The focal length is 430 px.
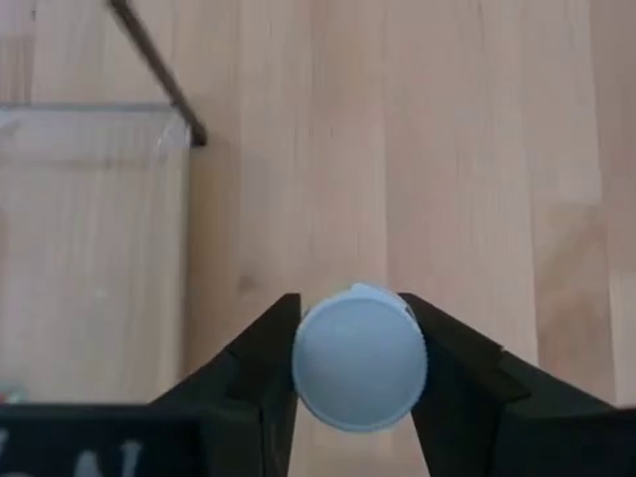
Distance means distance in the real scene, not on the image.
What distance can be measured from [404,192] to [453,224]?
0.04 m

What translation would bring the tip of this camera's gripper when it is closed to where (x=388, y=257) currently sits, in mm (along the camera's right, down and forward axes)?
(38, -6, 168)

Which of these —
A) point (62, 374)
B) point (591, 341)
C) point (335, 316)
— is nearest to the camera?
point (335, 316)

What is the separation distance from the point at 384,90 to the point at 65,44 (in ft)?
0.71

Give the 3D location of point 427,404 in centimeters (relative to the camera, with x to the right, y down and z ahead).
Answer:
(2.1, 3.2, 8.3)

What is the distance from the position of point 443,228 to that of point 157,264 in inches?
6.90

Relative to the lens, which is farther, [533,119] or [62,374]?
[533,119]

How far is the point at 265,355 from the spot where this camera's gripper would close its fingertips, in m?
0.04

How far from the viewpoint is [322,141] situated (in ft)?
0.93

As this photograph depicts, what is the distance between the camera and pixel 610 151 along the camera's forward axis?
285mm

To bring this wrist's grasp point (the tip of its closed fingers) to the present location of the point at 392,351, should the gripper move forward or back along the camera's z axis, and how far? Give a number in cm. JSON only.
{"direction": "back", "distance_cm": 2.7}

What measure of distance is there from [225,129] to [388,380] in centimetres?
23.5

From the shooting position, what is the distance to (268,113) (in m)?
0.28

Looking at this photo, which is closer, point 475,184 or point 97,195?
point 97,195

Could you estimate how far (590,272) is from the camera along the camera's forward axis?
27.9 centimetres

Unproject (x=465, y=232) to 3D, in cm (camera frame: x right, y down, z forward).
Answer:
(9.5, -0.4, 27.9)

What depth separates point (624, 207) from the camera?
282 millimetres

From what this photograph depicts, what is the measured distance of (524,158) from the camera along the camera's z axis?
11.16 inches

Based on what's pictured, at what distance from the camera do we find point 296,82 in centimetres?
28.5

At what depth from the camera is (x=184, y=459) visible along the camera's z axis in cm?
3.6

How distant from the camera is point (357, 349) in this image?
82mm

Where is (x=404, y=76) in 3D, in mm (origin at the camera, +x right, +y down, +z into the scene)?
(57, -108, 286)

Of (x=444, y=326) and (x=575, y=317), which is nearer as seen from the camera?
(x=444, y=326)

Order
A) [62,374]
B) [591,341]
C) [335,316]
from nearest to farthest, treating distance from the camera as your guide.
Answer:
1. [335,316]
2. [62,374]
3. [591,341]

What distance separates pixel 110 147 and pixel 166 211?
4.8 centimetres

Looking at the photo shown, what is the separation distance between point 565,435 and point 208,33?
0.30 meters

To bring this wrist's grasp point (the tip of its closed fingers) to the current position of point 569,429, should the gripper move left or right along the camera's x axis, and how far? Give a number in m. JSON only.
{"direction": "right", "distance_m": 0.019}
